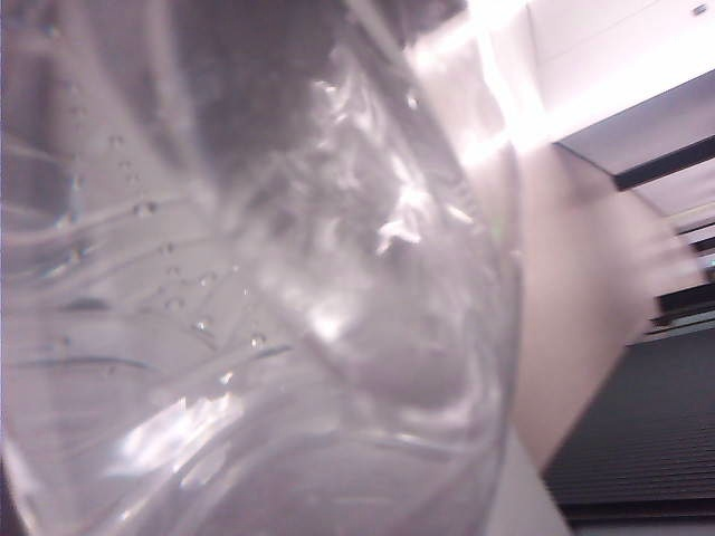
Of the point at (646,344) and the point at (603,442), the camera is farther from the point at (646,344).
Comparing the point at (551,284) with the point at (630,332), the object at greater depth is the point at (630,332).
The point at (639,22) and the point at (603,442) sit about 11.9 feet from each other.
Between the point at (588,130) and the point at (571,430), the object deeper in the scene is the point at (588,130).
